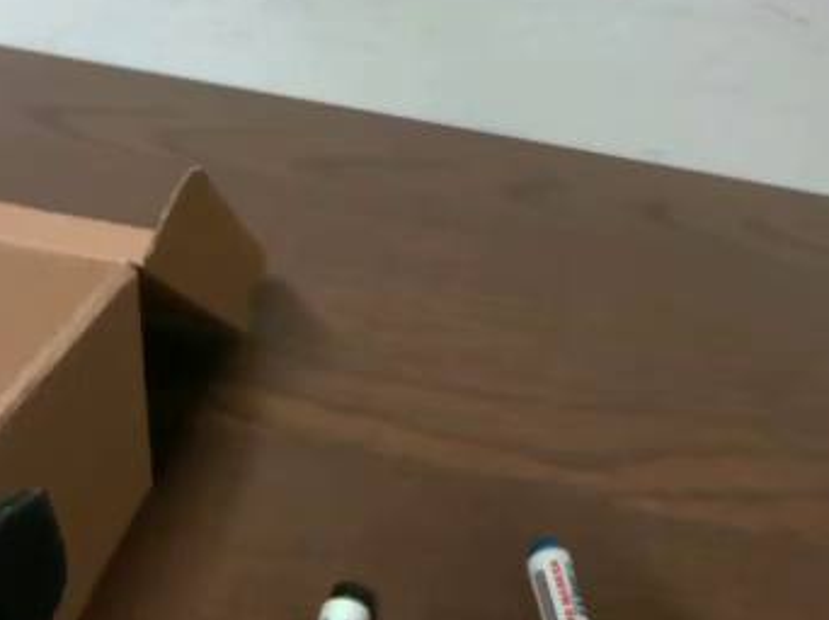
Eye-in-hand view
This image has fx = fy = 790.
side offset from the jaws to the white marker at (551,575):
4 cm right
three-part end effector move to the black cap:
3 cm left, 14 cm down, 12 cm forward
wrist-cam vertical offset from the gripper's centerline to the white marker at (551,575):
14 cm down
fingertip plane to the white marker at (551,575):
13 cm
